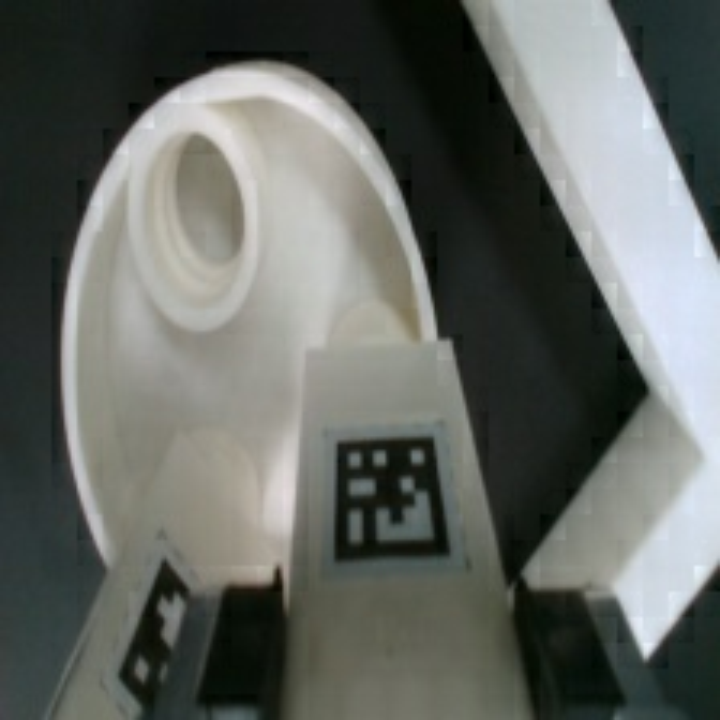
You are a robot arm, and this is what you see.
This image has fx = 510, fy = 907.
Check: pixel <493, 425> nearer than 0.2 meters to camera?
yes
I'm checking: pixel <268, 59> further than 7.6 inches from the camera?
no
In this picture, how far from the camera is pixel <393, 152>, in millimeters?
~155 millimeters
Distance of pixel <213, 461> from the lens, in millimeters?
~128 millimeters
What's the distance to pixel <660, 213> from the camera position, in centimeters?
~13.0 centimeters
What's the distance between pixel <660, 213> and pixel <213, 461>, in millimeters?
~119 millimeters
